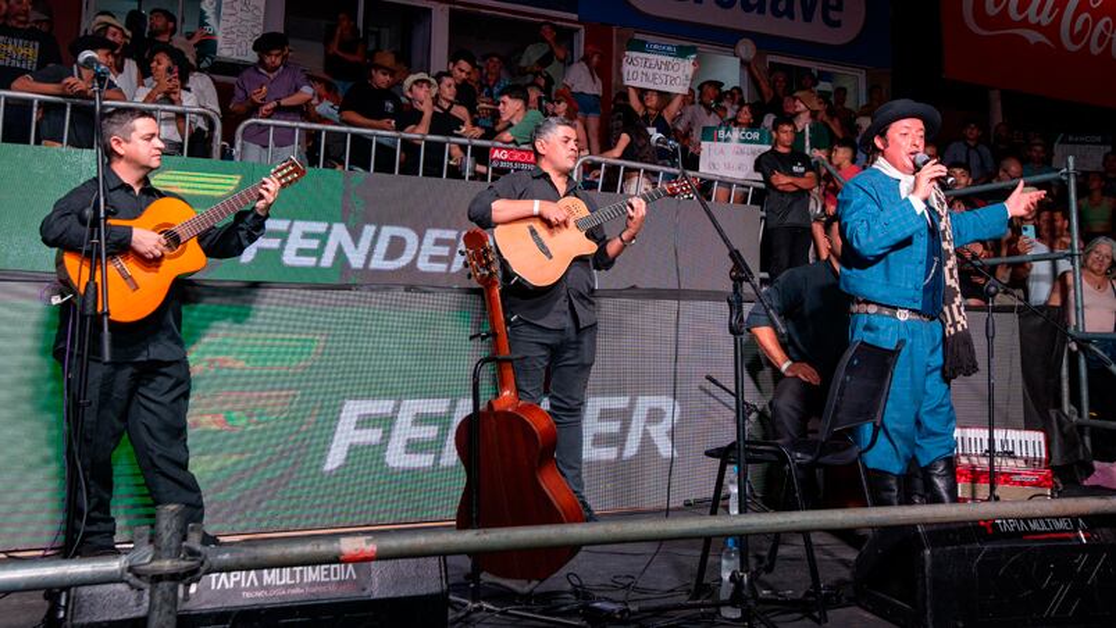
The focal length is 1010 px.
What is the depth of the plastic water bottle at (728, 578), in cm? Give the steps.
Edge pixels: (728, 537), (730, 618)
Physical size ≈ 35.3 cm
Size in the image = sqrt((730 - 728)^2 + (618 - 537)^2) = 81 px
Depth = focal length * physical size / size in the image = 1010 * 35.3 / 81 = 440.2 cm
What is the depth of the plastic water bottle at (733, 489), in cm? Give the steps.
Edge pixels: (733, 464), (733, 515)
Physical size ≈ 25.7 cm
Size in the image = 515 - 464 = 51 px
Depth = focal length * physical size / size in the image = 1010 * 25.7 / 51 = 509.0 cm
